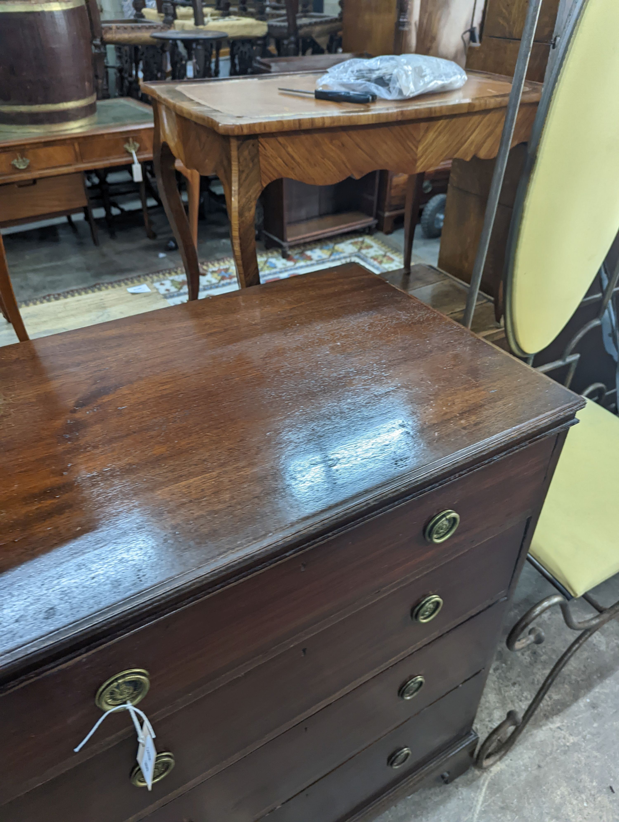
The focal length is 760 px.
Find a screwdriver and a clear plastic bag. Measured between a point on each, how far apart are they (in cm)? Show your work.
Screwdriver: pixel (334, 95), depth ~ 147.4 cm
Clear plastic bag: pixel (395, 76), depth ~ 151.1 cm
Difference in the image plane ~ 13.2 cm
Depth difference = 151.1 - 147.4 = 3.7 cm
Distance = sqrt(difference in the image plane**2 + depth difference**2) = sqrt(13.2**2 + 3.7**2) = 13.7 cm
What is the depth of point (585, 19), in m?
0.944
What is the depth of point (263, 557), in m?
0.818
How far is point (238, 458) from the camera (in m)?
0.897
